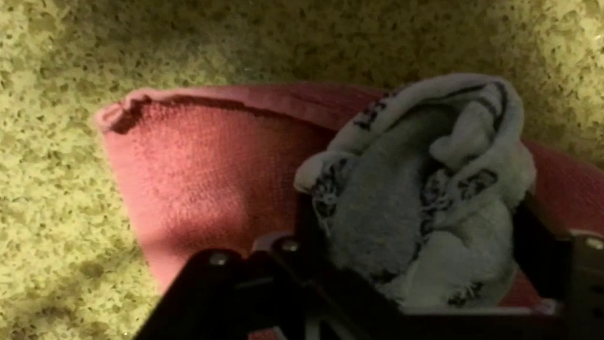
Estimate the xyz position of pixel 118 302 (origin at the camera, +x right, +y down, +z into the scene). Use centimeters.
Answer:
(-7.9, 5.7, 19.7)

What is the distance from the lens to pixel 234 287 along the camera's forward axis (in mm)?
108

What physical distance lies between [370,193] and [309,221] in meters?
0.02

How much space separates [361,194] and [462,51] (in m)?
0.08

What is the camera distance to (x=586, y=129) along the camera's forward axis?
0.612 ft

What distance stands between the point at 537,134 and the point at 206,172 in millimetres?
143

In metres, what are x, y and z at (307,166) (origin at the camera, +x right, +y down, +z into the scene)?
(0.002, -0.001, 0.151)

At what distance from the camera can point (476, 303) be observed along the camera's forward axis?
0.14 m

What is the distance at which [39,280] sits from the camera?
194 millimetres

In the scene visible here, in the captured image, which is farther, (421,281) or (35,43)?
(35,43)

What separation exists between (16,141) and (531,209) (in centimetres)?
19.6

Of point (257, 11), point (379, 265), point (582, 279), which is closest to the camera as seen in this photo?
point (582, 279)

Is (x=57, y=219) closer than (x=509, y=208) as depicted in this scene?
No

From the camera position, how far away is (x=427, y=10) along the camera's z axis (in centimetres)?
17.8

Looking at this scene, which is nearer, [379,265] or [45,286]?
[379,265]

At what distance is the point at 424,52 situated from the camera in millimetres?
181

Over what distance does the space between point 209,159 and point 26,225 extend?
82 millimetres

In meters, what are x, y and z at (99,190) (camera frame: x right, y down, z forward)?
(-0.084, 0.008, 0.189)

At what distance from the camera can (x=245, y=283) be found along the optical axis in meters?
0.11

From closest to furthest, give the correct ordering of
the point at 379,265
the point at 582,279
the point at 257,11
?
1. the point at 582,279
2. the point at 379,265
3. the point at 257,11

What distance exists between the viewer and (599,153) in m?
0.19

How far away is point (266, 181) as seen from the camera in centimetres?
17.8
